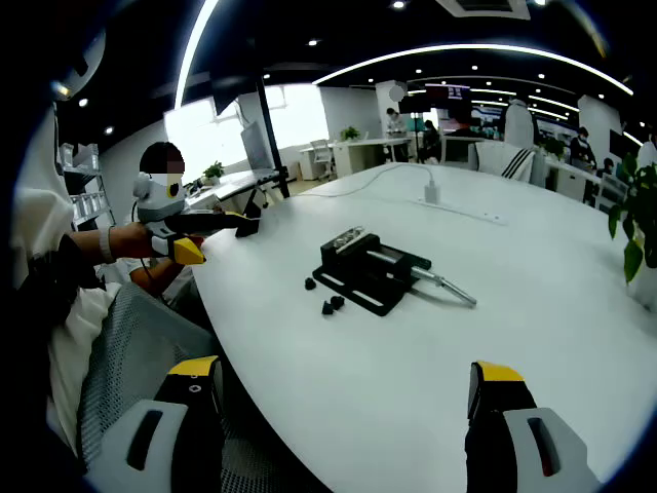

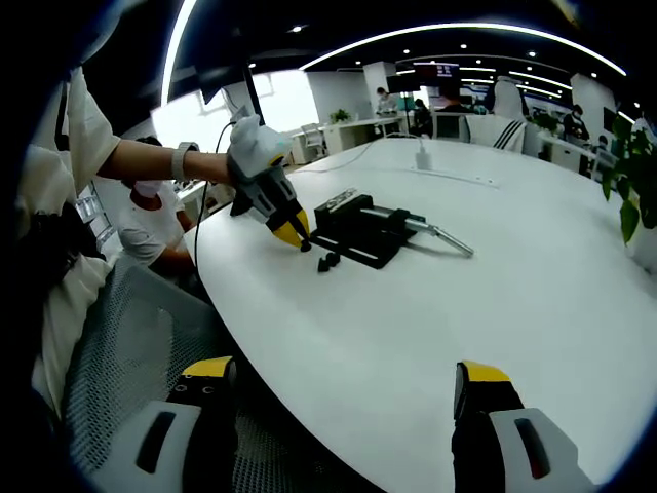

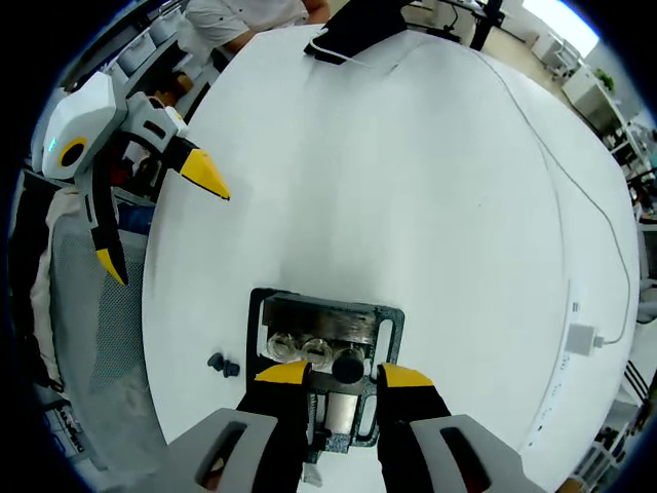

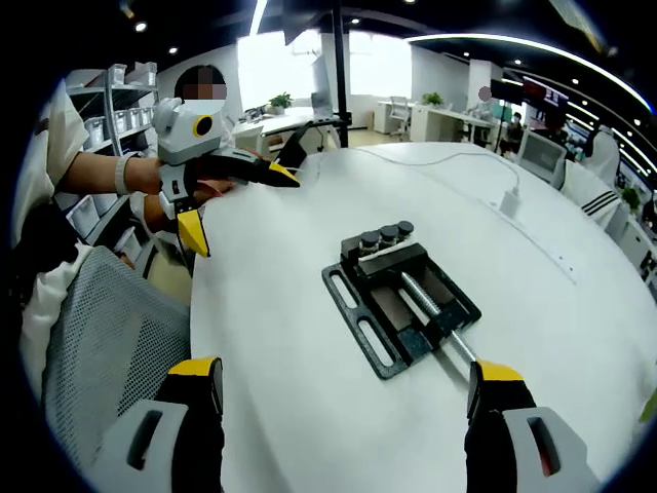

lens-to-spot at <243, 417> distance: 0.5 ft
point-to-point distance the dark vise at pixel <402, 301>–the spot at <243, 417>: 0.6 ft
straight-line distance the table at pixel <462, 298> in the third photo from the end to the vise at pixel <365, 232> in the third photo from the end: 0.5 ft
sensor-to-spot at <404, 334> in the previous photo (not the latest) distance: 0.6 ft
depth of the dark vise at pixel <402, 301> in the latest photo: 0.7 ft
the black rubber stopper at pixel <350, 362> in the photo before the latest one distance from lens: 0.4 ft
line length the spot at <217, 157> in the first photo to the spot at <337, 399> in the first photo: 14.3 ft
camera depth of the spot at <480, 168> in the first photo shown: 2.9 ft
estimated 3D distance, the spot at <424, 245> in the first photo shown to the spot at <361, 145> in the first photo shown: 12.5 ft
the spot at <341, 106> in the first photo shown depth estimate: 14.4 ft
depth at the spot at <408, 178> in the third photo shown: 0.6 ft
